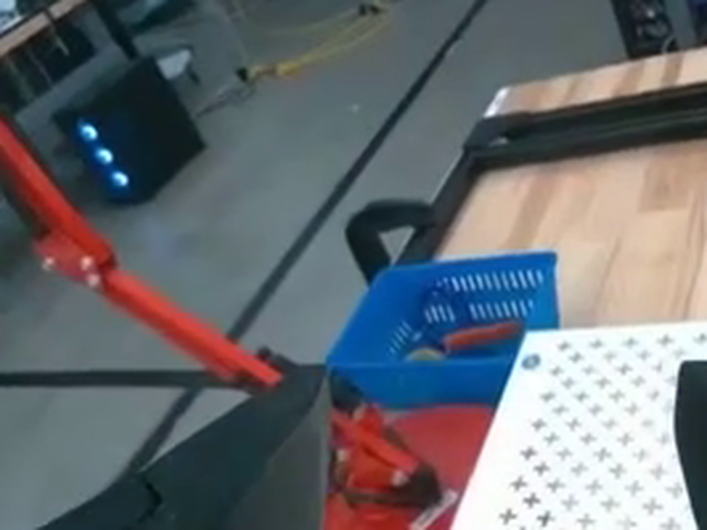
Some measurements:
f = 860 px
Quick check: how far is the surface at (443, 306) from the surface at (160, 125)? Just about 146.2 inches.
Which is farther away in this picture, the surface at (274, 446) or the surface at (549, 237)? The surface at (549, 237), I'd say.
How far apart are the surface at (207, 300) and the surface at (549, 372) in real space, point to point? Roughly 103.8 inches.
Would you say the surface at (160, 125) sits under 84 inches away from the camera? no
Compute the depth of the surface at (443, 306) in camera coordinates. 26.7 inches from the camera.
